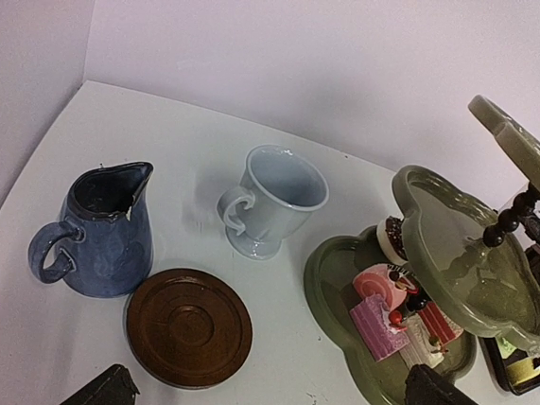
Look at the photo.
Shifting my gaze from the dark blue mug at pixel (101, 238) to the pale mug at pixel (254, 201) in this shot, do my eyes move right or left?
Answer: right
From the camera's angle, does the dark blue mug at pixel (101, 238) head right if it's pushed at the pale mug at pixel (254, 201)?
Answer: yes
After mirroring the image left-to-right, is the brown saucer at pixel (187, 321) on the left or right side?
Answer: right
Which way should the brown saucer at pixel (187, 321) slide to reach the nearer side edge of the photo, right or left?
Answer: left
